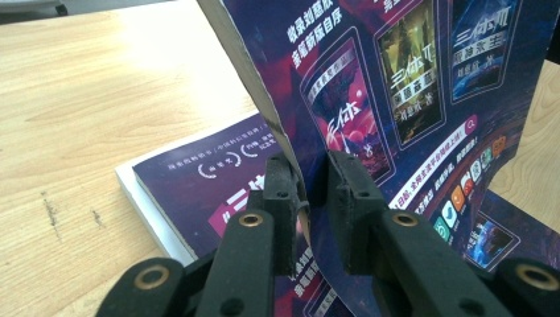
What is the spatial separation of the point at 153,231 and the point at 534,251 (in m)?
0.232

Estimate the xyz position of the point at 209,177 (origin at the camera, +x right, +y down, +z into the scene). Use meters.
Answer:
(-0.044, 0.012, 0.178)

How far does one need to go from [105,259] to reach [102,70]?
0.671 ft

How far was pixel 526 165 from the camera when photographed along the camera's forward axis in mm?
274

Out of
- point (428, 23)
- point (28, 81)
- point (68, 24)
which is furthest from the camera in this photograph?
point (68, 24)

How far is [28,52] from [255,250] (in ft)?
1.182

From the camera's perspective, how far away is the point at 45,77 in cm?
26.5

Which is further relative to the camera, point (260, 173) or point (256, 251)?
point (260, 173)

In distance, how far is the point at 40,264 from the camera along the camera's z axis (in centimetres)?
15.6

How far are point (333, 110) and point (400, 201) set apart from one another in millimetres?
82

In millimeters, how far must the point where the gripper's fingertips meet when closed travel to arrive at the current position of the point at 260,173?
78

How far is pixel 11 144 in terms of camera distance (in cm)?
20.8

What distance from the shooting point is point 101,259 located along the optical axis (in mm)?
162

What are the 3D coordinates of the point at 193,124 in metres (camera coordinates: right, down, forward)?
(-0.075, -0.029, 0.248)

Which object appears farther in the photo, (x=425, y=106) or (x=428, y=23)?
(x=425, y=106)

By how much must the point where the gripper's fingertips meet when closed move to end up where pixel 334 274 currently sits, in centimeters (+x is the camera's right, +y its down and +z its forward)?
(1.2, 3.9, 0.1)

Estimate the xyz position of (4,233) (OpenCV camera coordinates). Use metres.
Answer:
(-0.160, 0.043, 0.165)

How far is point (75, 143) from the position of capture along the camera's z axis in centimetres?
21.7

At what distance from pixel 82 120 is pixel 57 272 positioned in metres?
0.129

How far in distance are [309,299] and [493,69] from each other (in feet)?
0.569

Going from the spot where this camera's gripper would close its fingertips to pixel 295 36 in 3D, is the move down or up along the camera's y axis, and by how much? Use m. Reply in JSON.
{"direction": "up", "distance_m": 0.043}

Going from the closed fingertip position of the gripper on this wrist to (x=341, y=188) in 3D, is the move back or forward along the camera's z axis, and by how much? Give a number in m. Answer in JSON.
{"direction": "back", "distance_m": 0.030}

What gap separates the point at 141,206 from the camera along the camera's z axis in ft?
0.546

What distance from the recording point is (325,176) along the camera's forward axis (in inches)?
4.06

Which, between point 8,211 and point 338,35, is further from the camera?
point 8,211

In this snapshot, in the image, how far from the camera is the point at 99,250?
166 mm

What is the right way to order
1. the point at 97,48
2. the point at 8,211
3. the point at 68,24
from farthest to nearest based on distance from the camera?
the point at 68,24 > the point at 97,48 > the point at 8,211
